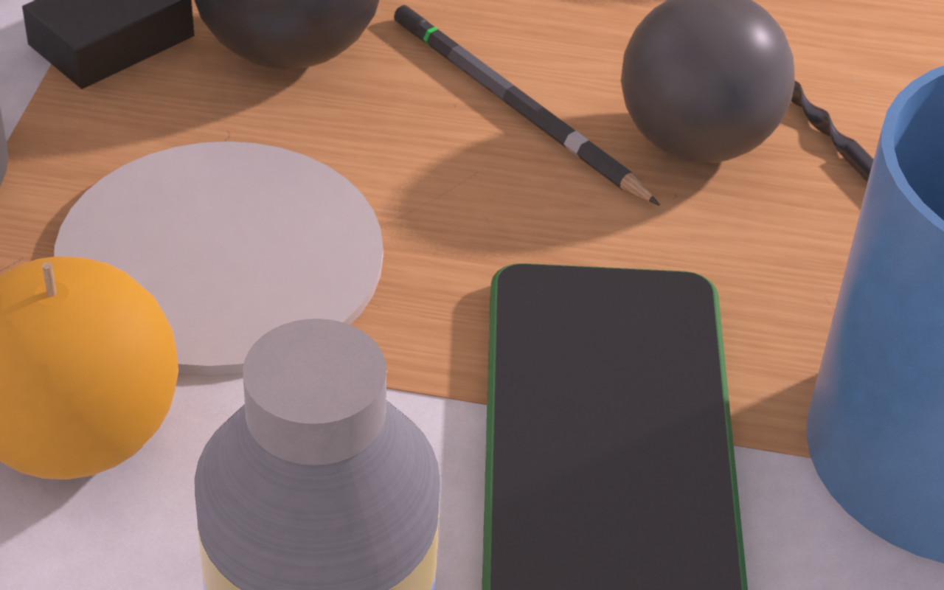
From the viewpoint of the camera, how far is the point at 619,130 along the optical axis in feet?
2.042

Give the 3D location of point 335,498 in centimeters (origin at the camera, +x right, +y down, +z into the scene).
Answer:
(-2.9, 4.3, 38.3)

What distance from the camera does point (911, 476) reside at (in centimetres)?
48.1

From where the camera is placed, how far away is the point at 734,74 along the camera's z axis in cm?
57.2

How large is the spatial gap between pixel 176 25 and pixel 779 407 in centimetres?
25.5

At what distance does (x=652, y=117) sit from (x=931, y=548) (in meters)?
0.169

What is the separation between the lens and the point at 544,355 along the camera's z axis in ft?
1.752

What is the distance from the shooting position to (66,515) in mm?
496

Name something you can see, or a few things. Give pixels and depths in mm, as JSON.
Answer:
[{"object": "coaster", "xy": [231, 243], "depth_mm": 568}, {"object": "bottle", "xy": [317, 473], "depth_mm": 381}]

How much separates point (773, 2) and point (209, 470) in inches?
14.18

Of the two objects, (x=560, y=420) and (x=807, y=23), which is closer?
(x=560, y=420)

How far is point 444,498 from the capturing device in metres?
0.506

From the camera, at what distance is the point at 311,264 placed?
56.3 centimetres

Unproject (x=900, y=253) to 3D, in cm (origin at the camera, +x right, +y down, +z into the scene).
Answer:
(10.5, -1.0, 44.6)

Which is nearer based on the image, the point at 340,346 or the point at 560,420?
the point at 340,346

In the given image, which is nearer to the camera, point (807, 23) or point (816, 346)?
point (816, 346)

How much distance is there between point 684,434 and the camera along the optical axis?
0.515 meters

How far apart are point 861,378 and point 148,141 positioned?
0.844 feet
